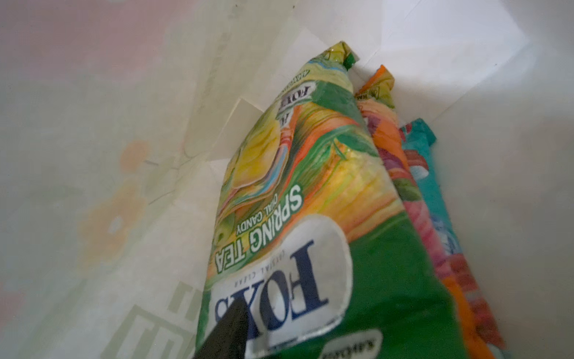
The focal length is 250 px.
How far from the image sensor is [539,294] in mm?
98

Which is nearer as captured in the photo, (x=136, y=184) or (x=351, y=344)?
(x=351, y=344)

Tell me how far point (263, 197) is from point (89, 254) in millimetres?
93

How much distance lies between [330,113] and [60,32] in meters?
0.093

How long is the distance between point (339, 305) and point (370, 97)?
0.382ft

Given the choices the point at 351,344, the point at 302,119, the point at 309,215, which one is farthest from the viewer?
the point at 302,119

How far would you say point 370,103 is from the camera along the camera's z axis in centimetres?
13.9

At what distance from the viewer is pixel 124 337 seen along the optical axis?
0.456 ft

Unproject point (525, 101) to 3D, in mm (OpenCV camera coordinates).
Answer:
(116, -35, 109)

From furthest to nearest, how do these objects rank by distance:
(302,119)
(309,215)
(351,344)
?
1. (302,119)
2. (309,215)
3. (351,344)

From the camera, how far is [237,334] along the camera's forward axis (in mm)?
82

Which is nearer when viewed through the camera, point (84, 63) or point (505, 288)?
point (84, 63)

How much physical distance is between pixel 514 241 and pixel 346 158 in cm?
9.0

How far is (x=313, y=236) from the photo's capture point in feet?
0.295

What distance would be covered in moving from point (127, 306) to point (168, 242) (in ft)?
0.126

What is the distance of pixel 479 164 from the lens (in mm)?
122

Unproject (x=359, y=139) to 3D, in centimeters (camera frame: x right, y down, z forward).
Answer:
(3.0, -1.6, 9.9)

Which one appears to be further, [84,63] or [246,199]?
[246,199]

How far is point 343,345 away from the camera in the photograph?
69 millimetres

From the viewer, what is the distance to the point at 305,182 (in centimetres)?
10.5

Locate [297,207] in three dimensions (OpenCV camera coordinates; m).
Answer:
(0.005, 0.011, 0.103)

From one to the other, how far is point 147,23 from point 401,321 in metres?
0.121

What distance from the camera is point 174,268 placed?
6.49 inches
